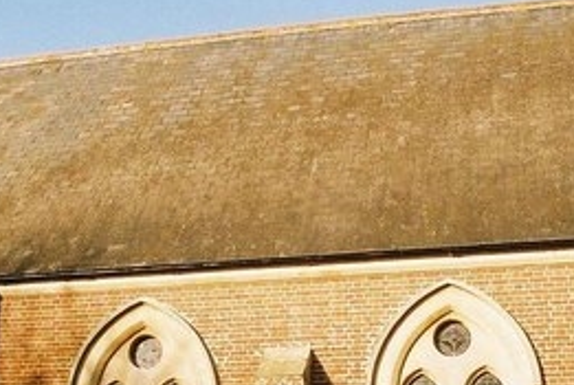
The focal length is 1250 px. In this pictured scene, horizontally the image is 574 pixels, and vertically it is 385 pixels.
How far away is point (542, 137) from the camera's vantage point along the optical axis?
60.5 feet

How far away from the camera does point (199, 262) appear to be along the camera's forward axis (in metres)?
17.4

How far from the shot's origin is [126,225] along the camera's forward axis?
61.0 ft

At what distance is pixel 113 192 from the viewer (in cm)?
1946

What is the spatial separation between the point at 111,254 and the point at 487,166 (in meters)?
5.56

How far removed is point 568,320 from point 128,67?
10.8 m

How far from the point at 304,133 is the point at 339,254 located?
3.54 metres

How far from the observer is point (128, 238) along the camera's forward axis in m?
18.3

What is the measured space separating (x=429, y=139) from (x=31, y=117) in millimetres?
7736

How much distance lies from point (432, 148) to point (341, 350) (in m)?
3.68

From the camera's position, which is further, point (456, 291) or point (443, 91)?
point (443, 91)

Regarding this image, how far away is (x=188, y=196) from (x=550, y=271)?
561cm

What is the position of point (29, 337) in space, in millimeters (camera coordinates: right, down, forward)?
(-3774, 2127, 18053)

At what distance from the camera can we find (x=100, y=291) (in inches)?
705

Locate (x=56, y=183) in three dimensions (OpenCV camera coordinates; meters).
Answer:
(-3.75, -0.14, 20.11)

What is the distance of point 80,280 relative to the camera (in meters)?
18.0

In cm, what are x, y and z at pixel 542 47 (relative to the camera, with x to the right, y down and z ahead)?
(423, -240, 2103)

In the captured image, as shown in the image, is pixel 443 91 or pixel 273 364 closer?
pixel 273 364

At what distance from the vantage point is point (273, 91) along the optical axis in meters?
21.5

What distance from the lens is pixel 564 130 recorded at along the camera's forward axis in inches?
727
